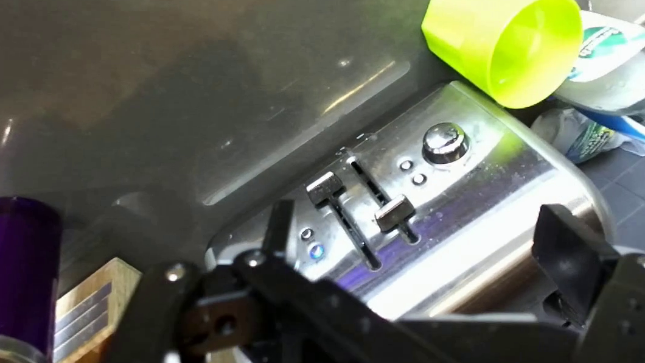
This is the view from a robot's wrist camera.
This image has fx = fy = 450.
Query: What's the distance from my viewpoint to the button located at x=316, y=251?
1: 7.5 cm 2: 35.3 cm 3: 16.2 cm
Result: 2
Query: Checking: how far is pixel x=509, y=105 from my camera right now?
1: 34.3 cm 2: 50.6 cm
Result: 1
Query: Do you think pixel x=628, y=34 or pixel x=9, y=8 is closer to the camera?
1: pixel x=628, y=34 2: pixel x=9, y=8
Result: 2
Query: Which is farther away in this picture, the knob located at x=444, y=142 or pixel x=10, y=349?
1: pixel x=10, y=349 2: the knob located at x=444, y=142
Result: 2
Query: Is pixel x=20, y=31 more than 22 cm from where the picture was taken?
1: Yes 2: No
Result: 1
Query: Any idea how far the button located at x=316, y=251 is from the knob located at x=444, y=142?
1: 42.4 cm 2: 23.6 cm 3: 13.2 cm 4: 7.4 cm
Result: 3
